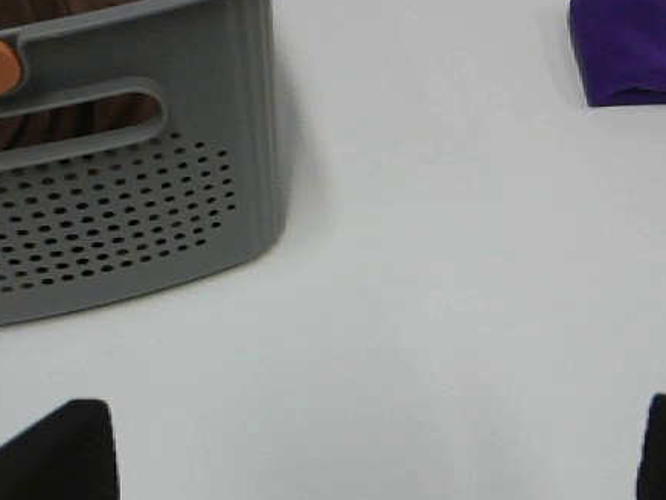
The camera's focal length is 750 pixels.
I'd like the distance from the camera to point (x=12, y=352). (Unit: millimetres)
about 426 millimetres

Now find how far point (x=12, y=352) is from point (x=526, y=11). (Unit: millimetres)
about 483 millimetres

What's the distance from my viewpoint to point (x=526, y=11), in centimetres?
about 64.5 centimetres

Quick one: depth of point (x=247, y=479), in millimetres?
about 372 millimetres

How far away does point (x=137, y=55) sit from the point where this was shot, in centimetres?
about 31.4 centimetres

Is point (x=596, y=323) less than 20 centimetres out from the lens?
no

